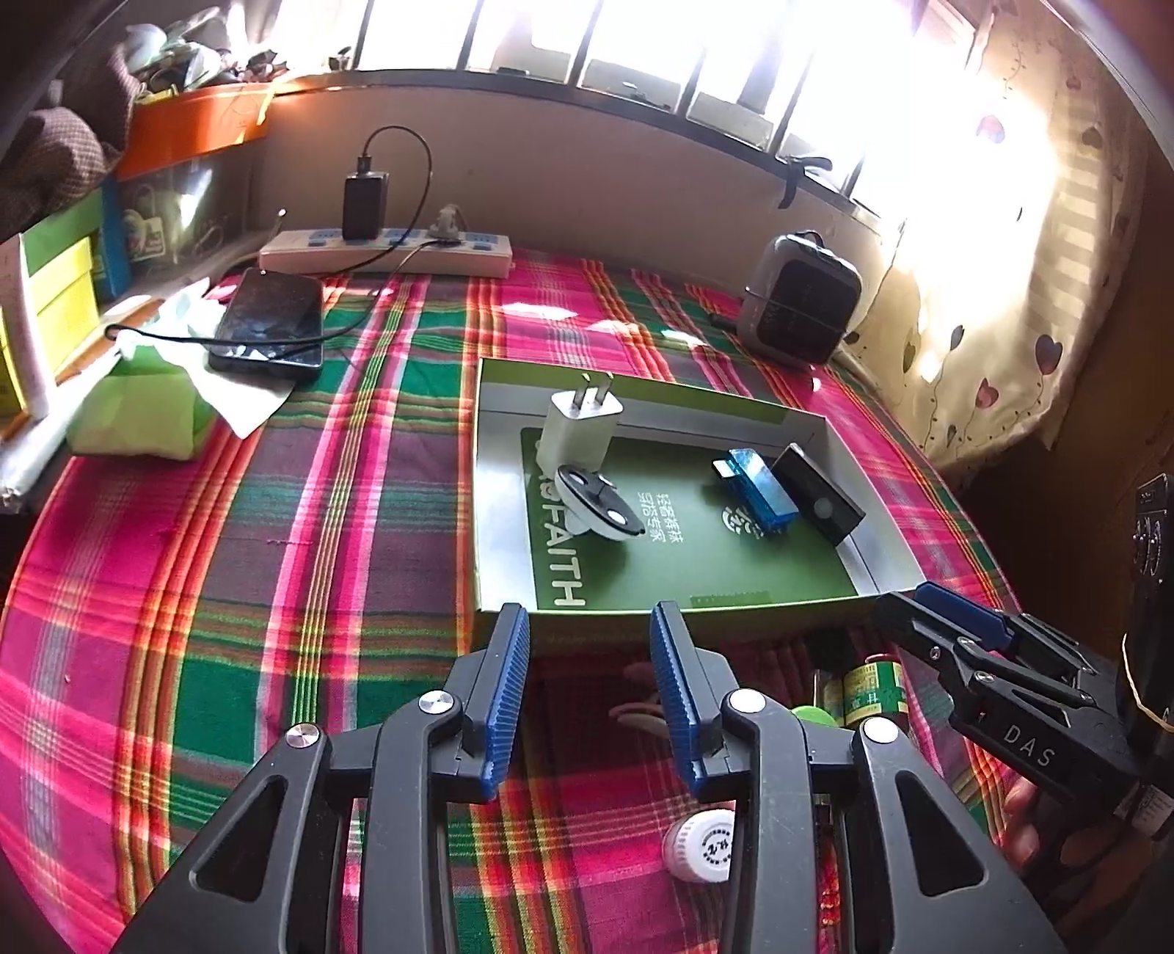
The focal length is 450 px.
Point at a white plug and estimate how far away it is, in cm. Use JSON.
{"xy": [580, 419], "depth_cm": 20.1}
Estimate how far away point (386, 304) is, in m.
0.312
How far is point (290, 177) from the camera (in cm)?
37.2
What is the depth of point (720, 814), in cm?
11.7
